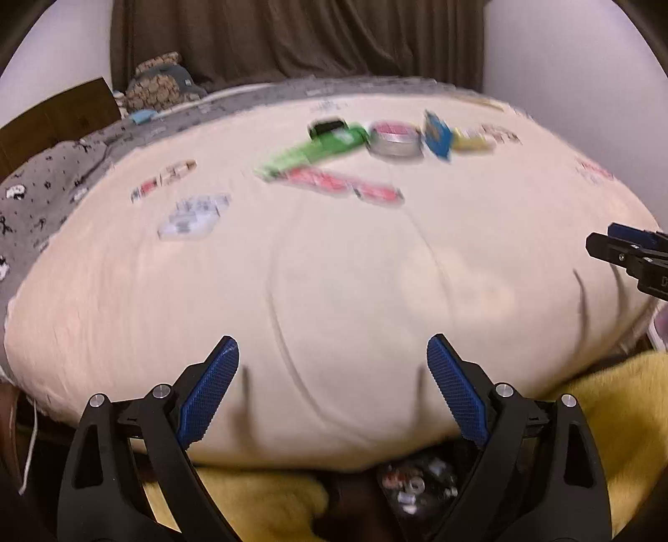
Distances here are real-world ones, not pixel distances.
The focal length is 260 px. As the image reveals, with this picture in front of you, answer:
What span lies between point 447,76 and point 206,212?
1893 millimetres

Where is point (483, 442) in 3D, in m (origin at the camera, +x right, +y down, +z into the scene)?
(0.043, 0.050, 0.052)

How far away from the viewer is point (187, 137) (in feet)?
1.533

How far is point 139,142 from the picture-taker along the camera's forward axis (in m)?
0.580

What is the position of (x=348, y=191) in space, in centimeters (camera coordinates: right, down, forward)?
(1.3, -7.0, 22.4)

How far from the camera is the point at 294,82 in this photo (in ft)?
2.964

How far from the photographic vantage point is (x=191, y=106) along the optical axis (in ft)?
3.290

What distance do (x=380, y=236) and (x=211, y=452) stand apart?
0.588ft

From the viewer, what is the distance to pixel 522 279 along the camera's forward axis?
145 mm

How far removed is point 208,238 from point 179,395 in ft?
0.492

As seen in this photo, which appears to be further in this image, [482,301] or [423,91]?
[423,91]

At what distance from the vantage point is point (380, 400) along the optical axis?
4.69 inches

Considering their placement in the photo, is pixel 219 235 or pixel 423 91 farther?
pixel 423 91

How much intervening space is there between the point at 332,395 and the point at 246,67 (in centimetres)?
174.4

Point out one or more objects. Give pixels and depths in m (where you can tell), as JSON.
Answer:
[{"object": "dark trash bin", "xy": [418, 486]}, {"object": "tin", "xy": [395, 138], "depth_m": 0.258}, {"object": "cream bed cover", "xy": [334, 271], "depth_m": 0.160}]

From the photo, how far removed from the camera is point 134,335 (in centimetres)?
13.5

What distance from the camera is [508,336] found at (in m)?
0.128

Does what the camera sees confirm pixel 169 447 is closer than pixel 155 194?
Yes
